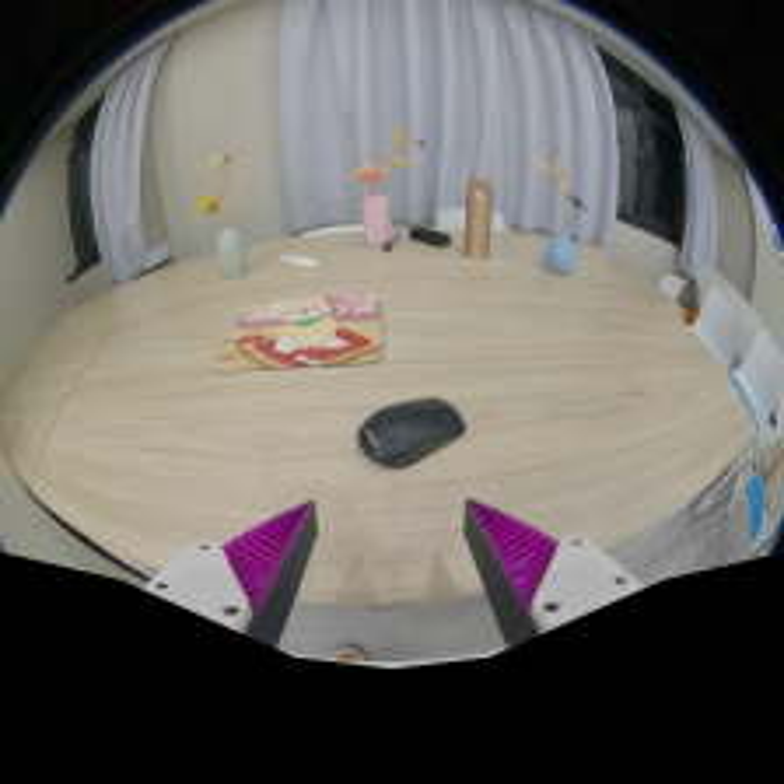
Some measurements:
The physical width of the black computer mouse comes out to 50 mm.
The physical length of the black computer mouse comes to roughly 99 mm.
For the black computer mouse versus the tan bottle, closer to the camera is the black computer mouse.
